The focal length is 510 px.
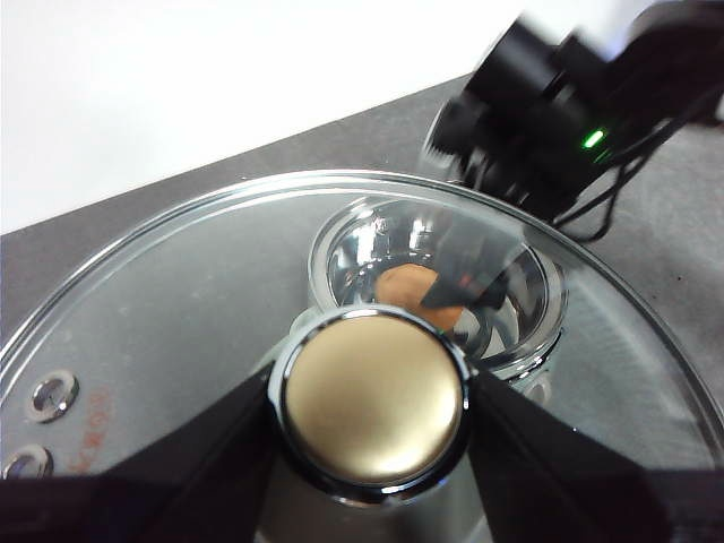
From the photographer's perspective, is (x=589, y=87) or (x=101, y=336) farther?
(x=589, y=87)

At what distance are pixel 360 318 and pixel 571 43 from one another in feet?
0.882

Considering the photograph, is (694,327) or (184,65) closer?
(694,327)

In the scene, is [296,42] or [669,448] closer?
[669,448]

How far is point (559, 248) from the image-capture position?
20.1cm

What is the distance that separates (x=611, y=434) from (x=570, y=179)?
0.278 meters

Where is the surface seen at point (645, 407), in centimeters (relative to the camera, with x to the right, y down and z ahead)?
(8.6, 4.2, 16.1)

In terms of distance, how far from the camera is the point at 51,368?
0.182 m

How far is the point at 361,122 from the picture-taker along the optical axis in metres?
0.855

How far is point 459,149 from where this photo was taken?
35.5 centimetres

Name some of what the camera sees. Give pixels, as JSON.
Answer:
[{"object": "pot", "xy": [532, 307]}, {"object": "glass lid", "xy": [171, 318]}, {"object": "potato", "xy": [410, 289]}]

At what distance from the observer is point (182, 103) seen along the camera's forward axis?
691 millimetres

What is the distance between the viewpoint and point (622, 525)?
6.1cm

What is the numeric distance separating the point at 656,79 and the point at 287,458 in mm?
295

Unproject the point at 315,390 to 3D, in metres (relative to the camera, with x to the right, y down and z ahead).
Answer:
(-0.011, 0.024, 0.103)

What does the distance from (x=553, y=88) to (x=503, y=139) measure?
4.3 cm

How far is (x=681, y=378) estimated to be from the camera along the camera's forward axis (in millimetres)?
160

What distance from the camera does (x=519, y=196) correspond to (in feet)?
1.156
